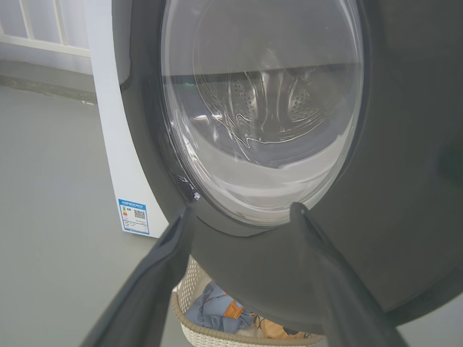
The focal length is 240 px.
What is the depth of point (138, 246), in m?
0.609
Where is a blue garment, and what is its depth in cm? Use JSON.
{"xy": [205, 313], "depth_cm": 46.1}
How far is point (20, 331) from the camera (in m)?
0.414
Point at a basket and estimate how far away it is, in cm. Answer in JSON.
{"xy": [208, 334], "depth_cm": 36.0}
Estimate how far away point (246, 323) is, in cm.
46.2
